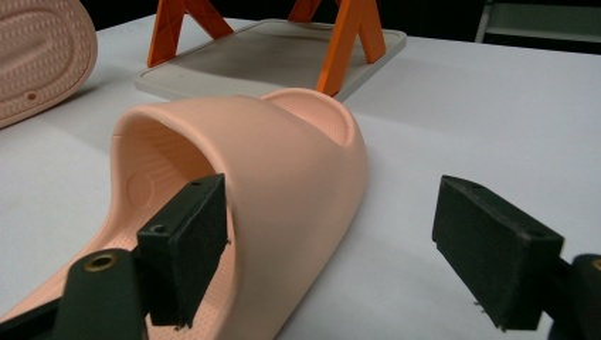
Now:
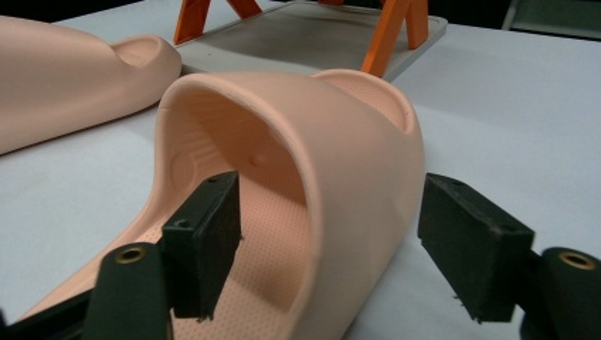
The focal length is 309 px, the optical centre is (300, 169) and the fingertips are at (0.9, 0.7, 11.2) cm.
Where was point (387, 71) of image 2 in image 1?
[344, 86]
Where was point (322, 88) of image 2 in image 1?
[261, 111]
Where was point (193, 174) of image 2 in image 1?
[151, 193]
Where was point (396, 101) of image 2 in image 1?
[341, 116]
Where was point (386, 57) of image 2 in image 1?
[341, 72]
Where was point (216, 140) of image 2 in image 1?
[172, 161]
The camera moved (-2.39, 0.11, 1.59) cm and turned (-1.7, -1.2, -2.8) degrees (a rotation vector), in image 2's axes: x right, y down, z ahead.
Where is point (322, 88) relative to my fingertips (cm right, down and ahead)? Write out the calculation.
Same point in image 1: (261, 111)
Lens distortion: small
With the camera's turn undone = (261, 111) rotated by (1.7, 1.2, 2.8) degrees = (270, 100)
Shift in x = 270 - 322 = -52 px
Pixels from centre = 270 - 300 = -30 px
Depth = (focal length · move right - pixels from centre · move ahead) / shift = (309 · (-2.39) - (-30) · 1.59) / (-52) = (-738.51 - (-47.7)) / (-52) = -690.81 / (-52) = 13.3 cm
Right of the camera = (x - centre x) · depth / focal length = (322 - 300) · 13.3 / 309 = 0.9 cm
Down from the camera = (y - centre y) · depth / focal length = (88 - 169) · 13.3 / 309 = -3.5 cm
From the fingertips = (right, down, depth) - fingertips = (0.9, -3.5, 13.3) - (0.9, 0.7, 11.2) = (0.0, -4.2, 2.1) cm
Between the fingers? no
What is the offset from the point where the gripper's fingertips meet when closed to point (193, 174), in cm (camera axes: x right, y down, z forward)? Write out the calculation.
Same point in image 1: (151, 193)
Lens distortion: small
With the camera's turn undone = (151, 193) rotated by (1.7, 1.2, 2.8) degrees = (158, 177)
Shift in x = 158 - 193 = -35 px
Pixels from centre = 158 - 300 = -142 px
Depth = (focal length · move right - pixels from centre · move ahead) / shift = (309 · (-2.39) - (-142) · 1.59) / (-35) = (-738.51 - (-225.78)) / (-35) = -512.73 / (-35) = 14.6 cm
Right of the camera = (x - centre x) · depth / focal length = (193 - 300) · 14.6 / 309 = -5.1 cm
Down from the camera = (y - centre y) · depth / focal length = (174 - 169) · 14.6 / 309 = 0.2 cm
From the fingertips = (right, down, depth) - fingertips = (-5.1, 0.2, 14.6) - (0.9, 0.7, 11.2) = (-6.0, -0.5, 3.4) cm
Between the fingers? no
